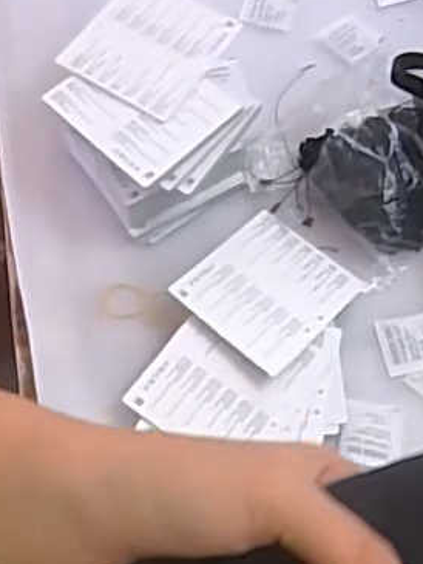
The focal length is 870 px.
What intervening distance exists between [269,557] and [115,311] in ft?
1.14

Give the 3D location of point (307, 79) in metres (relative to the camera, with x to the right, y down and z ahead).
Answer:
(0.075, -0.157, 0.663)

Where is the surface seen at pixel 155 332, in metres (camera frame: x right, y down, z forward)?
(-0.036, 0.033, 0.570)

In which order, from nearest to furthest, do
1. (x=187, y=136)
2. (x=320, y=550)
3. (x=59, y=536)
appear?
(x=320, y=550), (x=59, y=536), (x=187, y=136)

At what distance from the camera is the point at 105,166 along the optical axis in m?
0.56

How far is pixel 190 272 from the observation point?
56.7cm

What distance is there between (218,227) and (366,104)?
0.450 ft

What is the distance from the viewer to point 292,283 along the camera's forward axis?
1.903 feet

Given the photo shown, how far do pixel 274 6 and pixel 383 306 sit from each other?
272mm

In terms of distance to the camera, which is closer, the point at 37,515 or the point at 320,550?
the point at 320,550

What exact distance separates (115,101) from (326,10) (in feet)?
0.72

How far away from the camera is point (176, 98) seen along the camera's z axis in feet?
1.89

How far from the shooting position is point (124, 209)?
1.914ft

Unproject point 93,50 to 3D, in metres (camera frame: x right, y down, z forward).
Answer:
(-0.081, -0.159, 0.593)

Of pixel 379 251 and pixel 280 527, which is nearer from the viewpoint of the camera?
pixel 280 527

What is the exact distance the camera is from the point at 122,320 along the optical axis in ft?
1.89

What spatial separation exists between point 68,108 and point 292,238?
17.5 centimetres

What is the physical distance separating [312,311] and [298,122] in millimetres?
146

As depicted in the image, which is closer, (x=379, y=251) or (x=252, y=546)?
(x=252, y=546)

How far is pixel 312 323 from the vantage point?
1.842 feet

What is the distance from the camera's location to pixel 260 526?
24.0 centimetres

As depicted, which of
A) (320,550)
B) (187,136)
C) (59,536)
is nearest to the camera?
(320,550)

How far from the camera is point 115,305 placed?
22.82 inches
